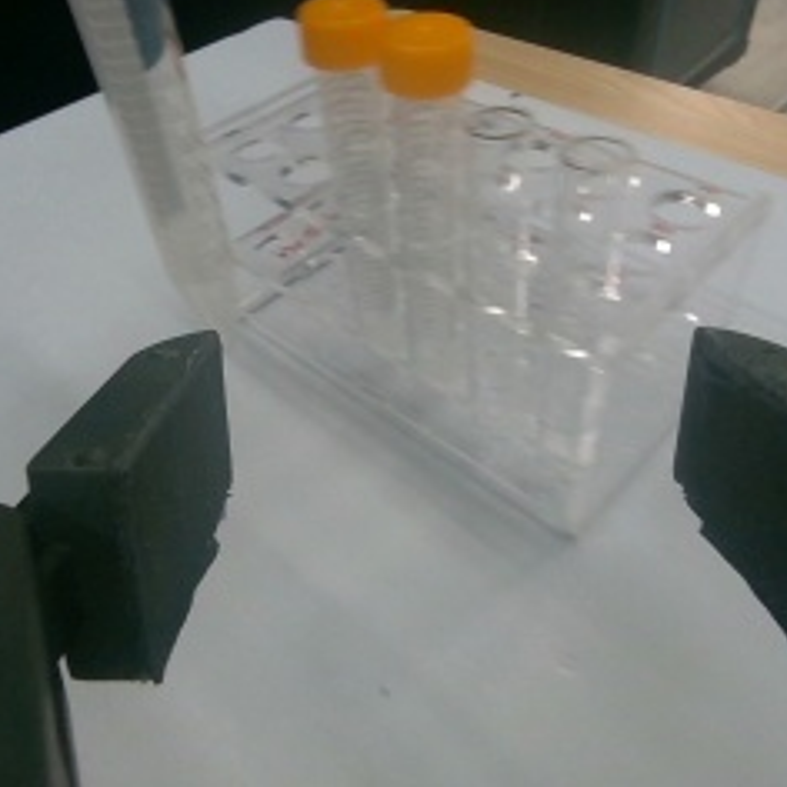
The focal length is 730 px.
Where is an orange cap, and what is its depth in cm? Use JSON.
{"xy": [348, 51], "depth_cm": 16.6}
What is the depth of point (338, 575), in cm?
20.2
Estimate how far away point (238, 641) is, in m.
0.19
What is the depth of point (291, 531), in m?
0.21
